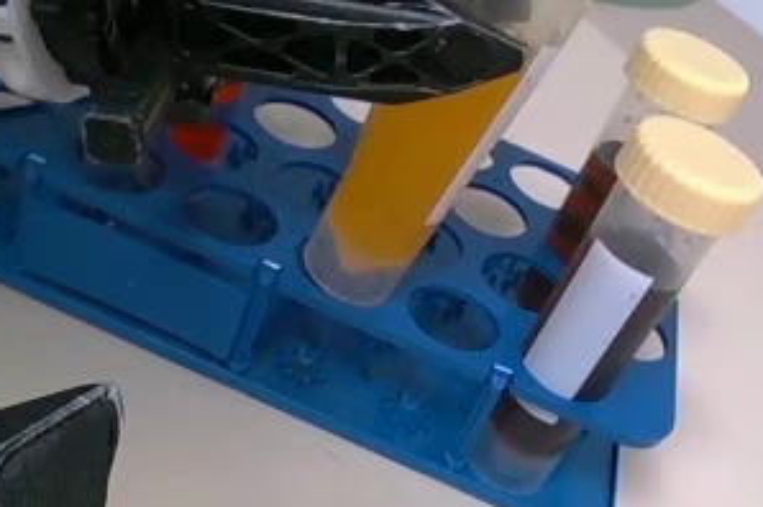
Q1. Which vertical line of a 3x3 composition grid lies farther from the blue rack at (x=177, y=259): left or right?
A. right
B. left
A1. A. right

Q2. On which side should I place a label so it stays clear of the cream cap at (x=677, y=167), left or right?
A. left
B. right
A2. A. left

